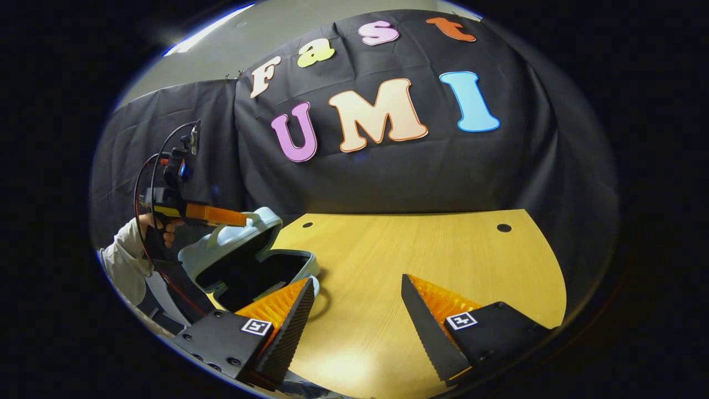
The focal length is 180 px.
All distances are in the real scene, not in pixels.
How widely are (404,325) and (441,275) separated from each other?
0.179 meters

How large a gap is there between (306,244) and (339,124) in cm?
58.6

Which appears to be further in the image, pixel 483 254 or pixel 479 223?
pixel 479 223

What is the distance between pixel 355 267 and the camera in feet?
1.662

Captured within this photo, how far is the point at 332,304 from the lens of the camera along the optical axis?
376 mm

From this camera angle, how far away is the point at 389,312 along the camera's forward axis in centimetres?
32.0

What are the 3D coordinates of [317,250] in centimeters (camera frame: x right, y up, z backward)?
(-14.2, -19.7, -63.8)

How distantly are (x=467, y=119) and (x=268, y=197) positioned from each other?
1.152 m

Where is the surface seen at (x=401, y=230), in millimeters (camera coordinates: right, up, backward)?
(174, -114, -645)

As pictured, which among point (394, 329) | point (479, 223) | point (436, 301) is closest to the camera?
point (436, 301)

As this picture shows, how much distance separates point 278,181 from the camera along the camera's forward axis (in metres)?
0.945

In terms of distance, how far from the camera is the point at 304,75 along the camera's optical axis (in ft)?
2.143

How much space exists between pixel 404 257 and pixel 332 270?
226 mm

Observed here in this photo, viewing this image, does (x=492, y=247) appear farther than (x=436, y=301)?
Yes

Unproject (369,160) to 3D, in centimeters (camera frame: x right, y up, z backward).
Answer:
(5.6, 20.3, -71.0)

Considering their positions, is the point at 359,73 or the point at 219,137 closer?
the point at 359,73

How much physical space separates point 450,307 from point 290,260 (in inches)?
21.21

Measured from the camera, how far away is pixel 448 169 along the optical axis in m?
0.603

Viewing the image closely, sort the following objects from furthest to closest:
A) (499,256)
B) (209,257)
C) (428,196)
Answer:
(428,196) → (499,256) → (209,257)

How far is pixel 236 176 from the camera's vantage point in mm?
970

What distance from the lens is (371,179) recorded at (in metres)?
0.741

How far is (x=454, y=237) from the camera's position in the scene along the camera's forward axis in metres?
0.519

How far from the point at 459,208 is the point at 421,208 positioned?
0.547 ft
